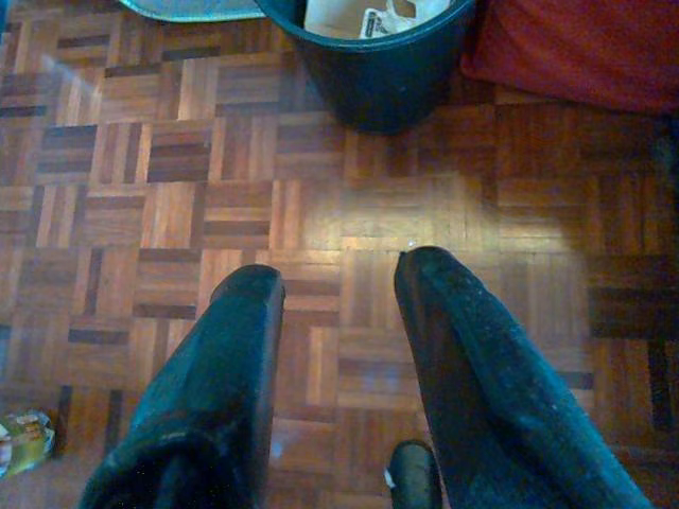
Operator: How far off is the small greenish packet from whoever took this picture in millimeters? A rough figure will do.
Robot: Roughly 703 mm.
